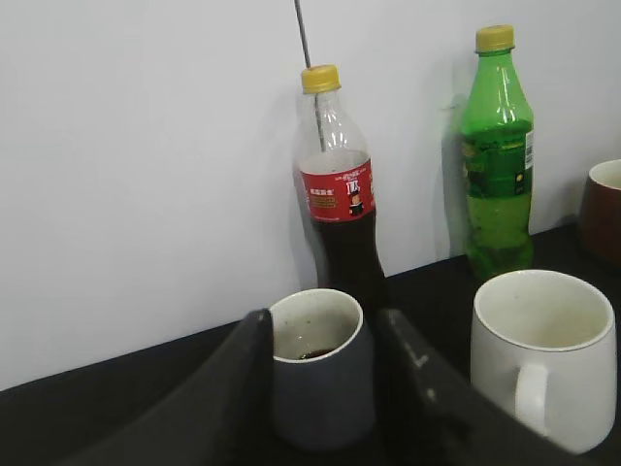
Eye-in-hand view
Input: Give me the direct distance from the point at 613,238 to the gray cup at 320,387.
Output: 311 mm
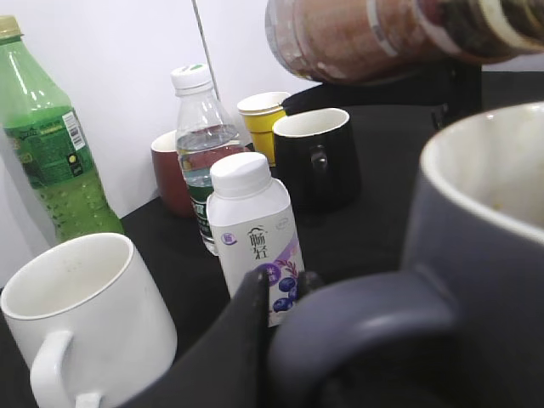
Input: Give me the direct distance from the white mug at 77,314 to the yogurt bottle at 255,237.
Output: 106 mm
